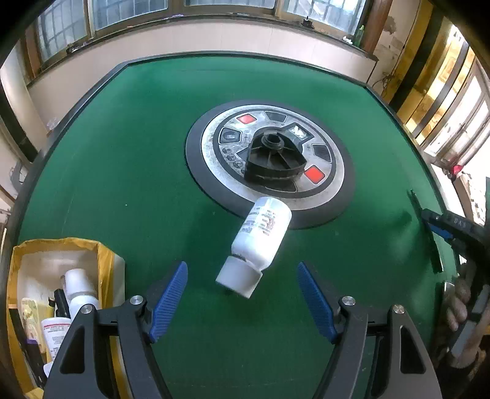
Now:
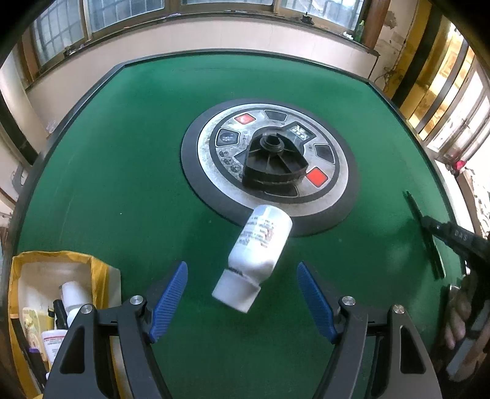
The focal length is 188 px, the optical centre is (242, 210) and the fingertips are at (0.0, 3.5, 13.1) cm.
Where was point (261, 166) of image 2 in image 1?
[262, 162]
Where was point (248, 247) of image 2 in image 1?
[251, 234]
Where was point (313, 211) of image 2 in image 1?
[311, 205]
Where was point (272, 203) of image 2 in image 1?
[273, 196]
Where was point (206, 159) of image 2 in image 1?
[210, 155]
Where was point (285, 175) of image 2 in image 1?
[285, 171]
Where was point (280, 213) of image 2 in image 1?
[281, 205]
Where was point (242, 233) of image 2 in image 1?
[245, 223]
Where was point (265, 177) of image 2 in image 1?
[266, 172]
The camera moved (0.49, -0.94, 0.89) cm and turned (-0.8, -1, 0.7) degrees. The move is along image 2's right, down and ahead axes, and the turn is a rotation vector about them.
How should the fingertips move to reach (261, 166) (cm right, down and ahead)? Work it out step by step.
In image 1: (262, 162)
Lens distortion: small
Without the rotation = (262, 162) rotated by (0.8, 1, -0.7) degrees = (265, 159)
Parallax in y = 159 - 166 = -7 px, too small to triangulate
Depth ≈ 16.6 cm
Right of the camera ≈ 1.8 cm
Down from the camera ≈ -4.0 cm
Offset = (right, down, depth) - fingertips = (1.8, -4.0, 16.6) - (0.0, 3.5, 13.1) = (1.8, -7.5, 3.5) cm
Between the fingers? no
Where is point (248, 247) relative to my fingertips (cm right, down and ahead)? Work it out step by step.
In image 1: (251, 234)
Lens distortion: small
Without the rotation = (251, 234) rotated by (0.8, 1, -0.7) degrees = (255, 231)
Parallax in y = 231 - 247 = -16 px
Pixels from centre = 231 - 210 = 21 px
Depth = (focal length * move down - pixels from centre * move ahead) / parallax = (188 * (-0.94) - 21 * 0.89) / (-16) = (-176.72 - 18.69) / (-16) = -195.41 / (-16) = 12.2 cm
Right of the camera = (x - centre x) * depth / focal length = (248 - 242) * 12.2 / 188 = 0.4 cm
Down from the camera = (y - centre y) * depth / focal length = (247 - 210) * 12.2 / 188 = 2.4 cm
Offset = (right, down, depth) - fingertips = (0.4, 2.4, 12.2) - (0.0, 3.5, 13.1) = (0.4, -1.1, -0.9) cm
Between the fingers? maybe
